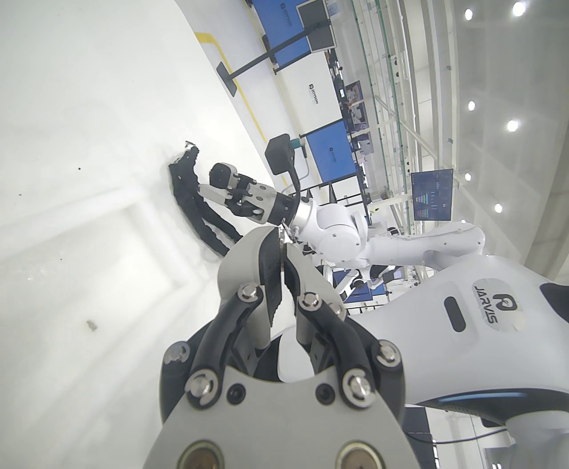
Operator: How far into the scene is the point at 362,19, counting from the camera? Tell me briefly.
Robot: 12.7 ft, roughly.
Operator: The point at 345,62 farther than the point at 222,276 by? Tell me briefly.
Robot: Around 13.9 ft deeper.
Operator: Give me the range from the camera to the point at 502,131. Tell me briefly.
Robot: 9.9 ft, roughly.
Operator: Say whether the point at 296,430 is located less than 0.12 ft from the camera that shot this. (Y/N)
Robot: N
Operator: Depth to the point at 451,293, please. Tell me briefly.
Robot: Depth: 1.3 ft.
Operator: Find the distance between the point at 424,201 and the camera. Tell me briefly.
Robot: Close to 12.1 ft.
